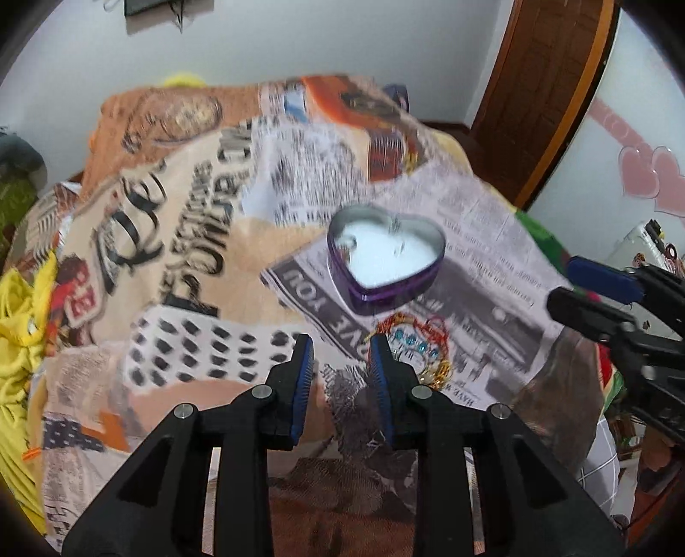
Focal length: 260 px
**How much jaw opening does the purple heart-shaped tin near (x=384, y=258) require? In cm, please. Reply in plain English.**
Just about 9cm.

